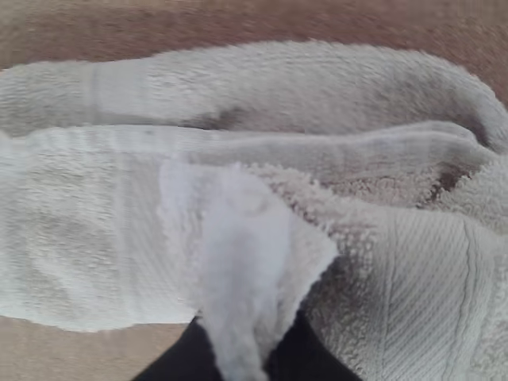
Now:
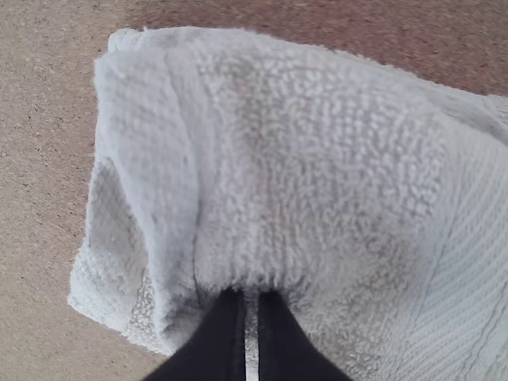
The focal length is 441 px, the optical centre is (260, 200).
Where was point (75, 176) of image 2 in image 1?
out of view
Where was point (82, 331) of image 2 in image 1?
out of view
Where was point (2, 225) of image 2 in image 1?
out of view
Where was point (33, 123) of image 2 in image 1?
out of view
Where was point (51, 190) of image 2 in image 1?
out of view
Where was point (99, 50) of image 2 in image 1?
out of view
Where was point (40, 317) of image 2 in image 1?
out of view
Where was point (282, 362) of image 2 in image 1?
on the gripper
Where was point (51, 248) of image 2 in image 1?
out of view
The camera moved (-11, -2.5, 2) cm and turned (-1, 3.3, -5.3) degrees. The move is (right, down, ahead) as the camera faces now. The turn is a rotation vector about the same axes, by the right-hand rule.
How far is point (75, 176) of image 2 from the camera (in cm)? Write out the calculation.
In image 1: out of view, so can't triangulate
Depth by eye ≈ 13.2 cm
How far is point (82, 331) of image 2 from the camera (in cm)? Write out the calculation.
In image 1: out of view, so can't triangulate
Depth by eye ≈ 15.2 cm
